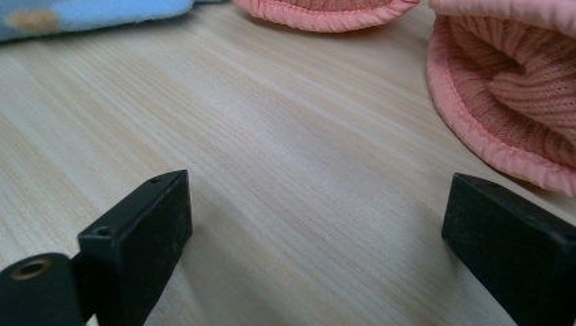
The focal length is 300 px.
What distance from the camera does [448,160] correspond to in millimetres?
112

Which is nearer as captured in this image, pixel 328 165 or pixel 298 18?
pixel 328 165

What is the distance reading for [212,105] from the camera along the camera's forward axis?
0.126 meters

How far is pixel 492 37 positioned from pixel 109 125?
148 mm

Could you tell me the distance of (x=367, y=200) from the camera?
105 millimetres

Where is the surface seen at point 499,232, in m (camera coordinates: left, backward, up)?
(-0.049, -0.068, -0.016)

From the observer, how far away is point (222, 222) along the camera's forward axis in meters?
0.102

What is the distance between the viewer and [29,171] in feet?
0.370

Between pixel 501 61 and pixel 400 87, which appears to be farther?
pixel 400 87

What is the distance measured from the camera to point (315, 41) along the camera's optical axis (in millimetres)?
143

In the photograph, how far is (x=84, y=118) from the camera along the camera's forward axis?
0.406ft

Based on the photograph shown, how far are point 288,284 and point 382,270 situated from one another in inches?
1.19

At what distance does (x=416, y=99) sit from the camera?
0.126 m

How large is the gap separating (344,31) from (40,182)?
0.481ft

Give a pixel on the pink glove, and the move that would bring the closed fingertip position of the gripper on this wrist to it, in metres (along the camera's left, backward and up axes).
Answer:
(503, 82), offset (-0.066, 0.011, 0.036)

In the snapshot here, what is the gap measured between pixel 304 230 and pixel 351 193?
0.071 feet

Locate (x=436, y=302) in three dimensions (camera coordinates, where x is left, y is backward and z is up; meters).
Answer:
(-0.046, -0.089, -0.042)

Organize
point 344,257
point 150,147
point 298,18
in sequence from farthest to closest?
point 298,18
point 150,147
point 344,257
